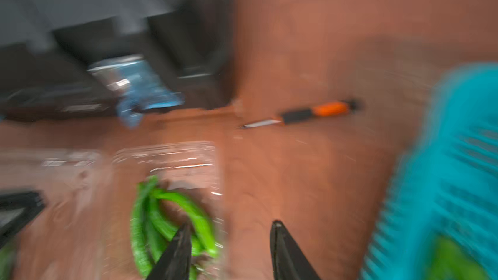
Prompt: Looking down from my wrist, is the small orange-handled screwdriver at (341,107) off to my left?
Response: Nope

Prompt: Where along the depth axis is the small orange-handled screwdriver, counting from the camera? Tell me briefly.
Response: 22.9 centimeters or so.

